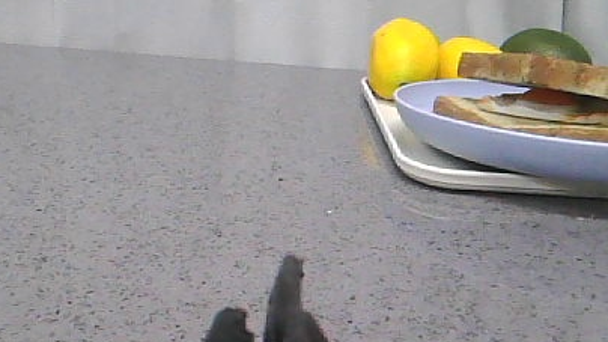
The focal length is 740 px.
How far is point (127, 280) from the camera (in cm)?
32.8
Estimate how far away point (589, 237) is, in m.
0.408
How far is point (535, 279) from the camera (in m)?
0.357
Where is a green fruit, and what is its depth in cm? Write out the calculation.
Location: (544, 41)
Endpoints: (507, 37), (584, 48)
Size in pixels = √((584 − 507)² + (48 − 37)²) = 78 px
True size ≈ 6.5 cm
Depth = focal length × true size ÷ size in pixels = 740 × 6.5 ÷ 78 = 61.7 cm
